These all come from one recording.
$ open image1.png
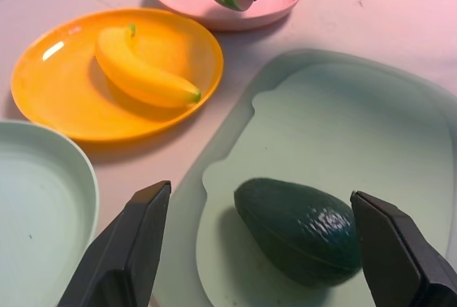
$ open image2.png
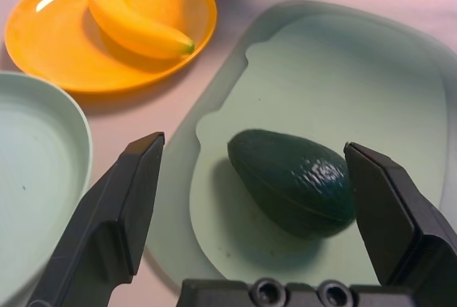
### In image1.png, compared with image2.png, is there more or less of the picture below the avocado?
Less

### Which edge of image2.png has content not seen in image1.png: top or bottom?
Bottom

